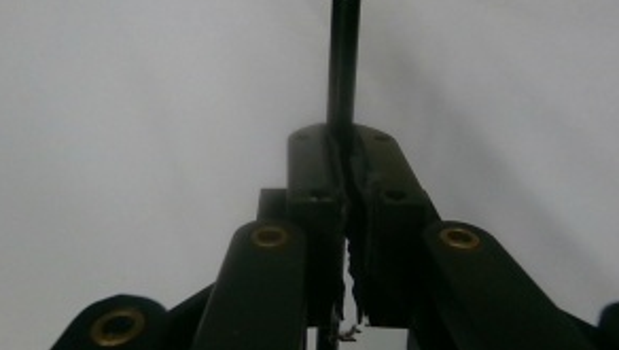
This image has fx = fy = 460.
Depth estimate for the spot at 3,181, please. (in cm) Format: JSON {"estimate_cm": 21}
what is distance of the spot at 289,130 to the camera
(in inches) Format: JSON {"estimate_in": 8}
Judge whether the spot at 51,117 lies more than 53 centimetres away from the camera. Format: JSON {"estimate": false}
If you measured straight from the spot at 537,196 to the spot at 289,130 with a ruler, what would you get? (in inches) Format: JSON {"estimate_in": 4}
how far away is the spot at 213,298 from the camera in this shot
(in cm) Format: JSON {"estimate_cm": 6}
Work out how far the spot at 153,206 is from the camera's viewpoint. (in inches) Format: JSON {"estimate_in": 8}
